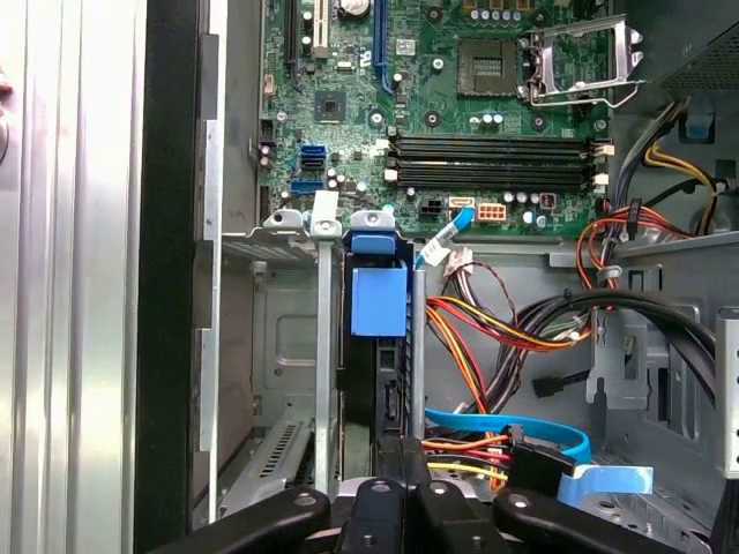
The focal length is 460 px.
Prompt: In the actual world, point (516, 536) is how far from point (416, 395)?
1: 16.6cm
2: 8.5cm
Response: 2: 8.5cm

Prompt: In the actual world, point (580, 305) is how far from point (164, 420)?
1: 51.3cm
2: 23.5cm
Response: 2: 23.5cm

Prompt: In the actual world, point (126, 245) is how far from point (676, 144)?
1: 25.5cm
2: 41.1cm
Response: 2: 41.1cm

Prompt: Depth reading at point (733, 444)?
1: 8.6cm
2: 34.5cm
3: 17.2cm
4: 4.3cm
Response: 3: 17.2cm

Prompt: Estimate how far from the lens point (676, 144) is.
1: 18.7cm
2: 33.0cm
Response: 2: 33.0cm

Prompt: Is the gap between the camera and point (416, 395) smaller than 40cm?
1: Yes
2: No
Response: 1: Yes

